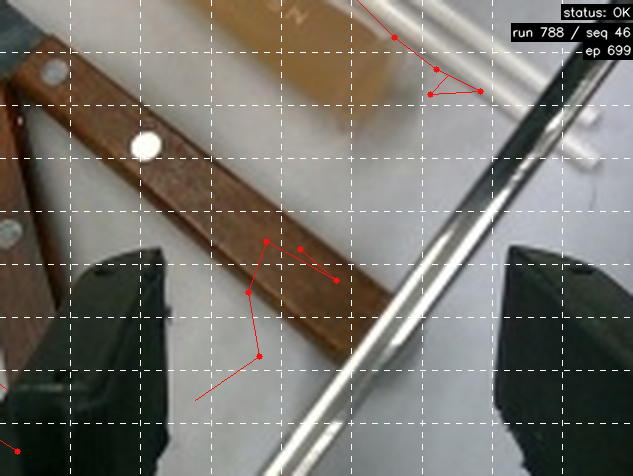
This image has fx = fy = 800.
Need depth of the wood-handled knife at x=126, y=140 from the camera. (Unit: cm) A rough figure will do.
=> It's about 16 cm away.
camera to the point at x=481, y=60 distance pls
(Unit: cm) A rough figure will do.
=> That's 17 cm.
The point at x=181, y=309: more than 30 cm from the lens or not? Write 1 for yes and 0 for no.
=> 0
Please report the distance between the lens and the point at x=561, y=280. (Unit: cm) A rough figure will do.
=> Close to 9 cm.
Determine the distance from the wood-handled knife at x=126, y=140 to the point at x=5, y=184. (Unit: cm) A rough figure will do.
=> Looks like 3 cm.
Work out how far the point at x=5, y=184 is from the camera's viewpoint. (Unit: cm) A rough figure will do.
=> That's 16 cm.
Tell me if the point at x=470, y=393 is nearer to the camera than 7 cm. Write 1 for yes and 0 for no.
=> 0
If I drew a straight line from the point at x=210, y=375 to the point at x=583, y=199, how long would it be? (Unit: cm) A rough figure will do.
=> ~8 cm
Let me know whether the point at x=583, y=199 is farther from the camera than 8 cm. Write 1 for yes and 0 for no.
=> 1
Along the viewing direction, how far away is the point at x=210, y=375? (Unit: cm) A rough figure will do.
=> Close to 15 cm.
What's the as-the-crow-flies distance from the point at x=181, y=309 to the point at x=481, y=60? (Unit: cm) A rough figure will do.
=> Around 8 cm, point to point.
